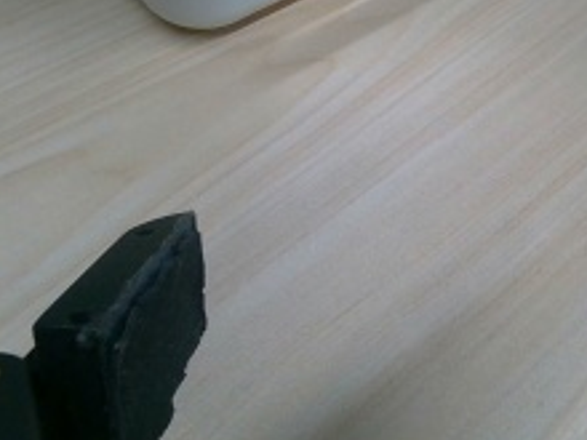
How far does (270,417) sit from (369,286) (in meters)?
0.045

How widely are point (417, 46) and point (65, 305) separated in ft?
0.577

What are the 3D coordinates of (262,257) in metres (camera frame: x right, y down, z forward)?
(-0.008, 0.011, 0.169)

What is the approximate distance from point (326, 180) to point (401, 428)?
0.252 feet

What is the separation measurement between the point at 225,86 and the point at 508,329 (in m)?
0.120

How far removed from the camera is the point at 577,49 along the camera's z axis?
214mm

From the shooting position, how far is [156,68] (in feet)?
0.668

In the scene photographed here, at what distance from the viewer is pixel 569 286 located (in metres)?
0.165

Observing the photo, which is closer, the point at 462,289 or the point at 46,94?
the point at 462,289

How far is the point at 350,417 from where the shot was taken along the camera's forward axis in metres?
0.147

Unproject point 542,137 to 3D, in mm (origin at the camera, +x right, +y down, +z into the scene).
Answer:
(86, -29, 192)

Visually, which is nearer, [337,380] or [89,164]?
[337,380]

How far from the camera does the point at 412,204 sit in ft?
0.585

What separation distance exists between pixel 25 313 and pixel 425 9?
6.86 inches

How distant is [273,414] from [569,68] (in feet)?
0.541

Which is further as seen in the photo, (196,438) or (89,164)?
(89,164)

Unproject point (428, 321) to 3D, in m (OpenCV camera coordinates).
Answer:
(0.038, 0.028, 0.160)

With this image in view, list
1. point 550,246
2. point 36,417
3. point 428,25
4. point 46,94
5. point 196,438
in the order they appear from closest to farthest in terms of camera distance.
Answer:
point 36,417 < point 196,438 < point 550,246 < point 46,94 < point 428,25

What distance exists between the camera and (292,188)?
180 mm

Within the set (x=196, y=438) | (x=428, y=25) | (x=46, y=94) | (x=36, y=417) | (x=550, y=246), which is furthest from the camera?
(x=428, y=25)

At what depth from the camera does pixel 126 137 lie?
0.618 ft

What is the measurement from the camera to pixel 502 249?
0.561ft

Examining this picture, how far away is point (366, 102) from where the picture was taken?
19.8cm
